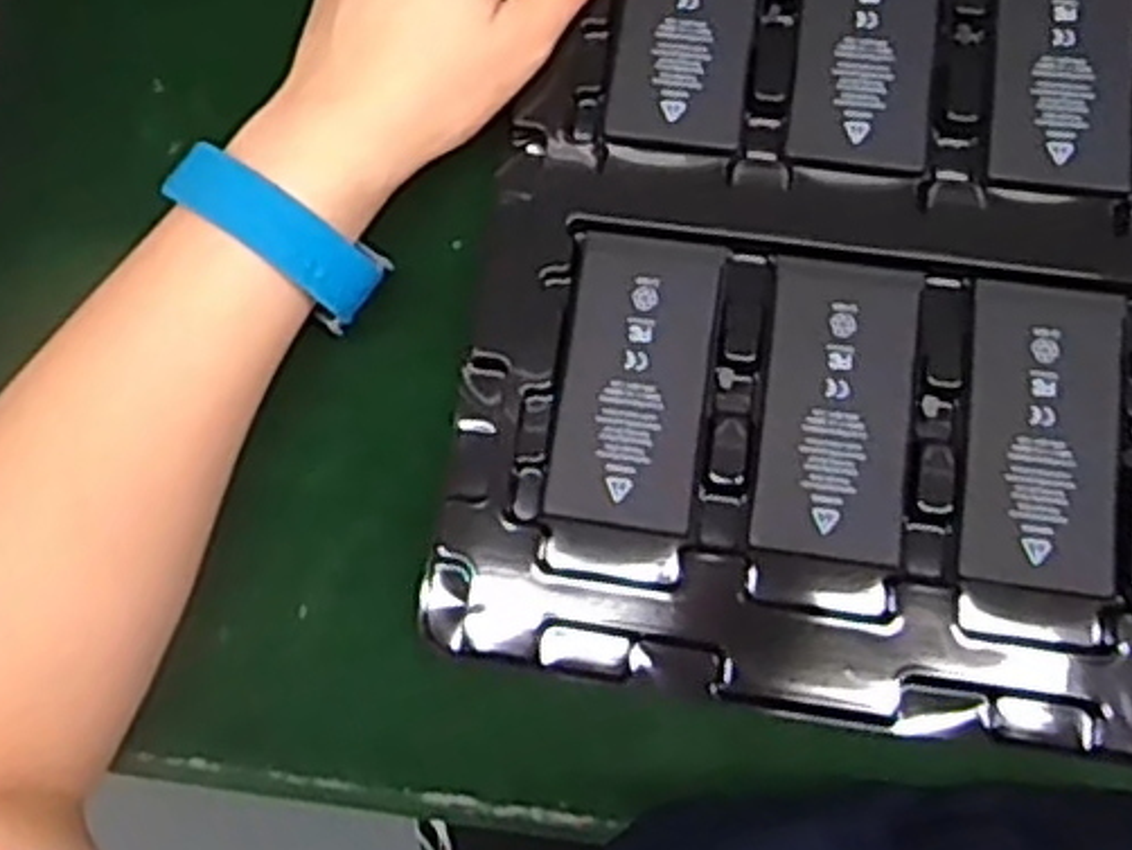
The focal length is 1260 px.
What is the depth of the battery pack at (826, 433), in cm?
36.9
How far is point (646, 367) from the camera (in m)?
0.37
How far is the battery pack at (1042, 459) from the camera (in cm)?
36.1
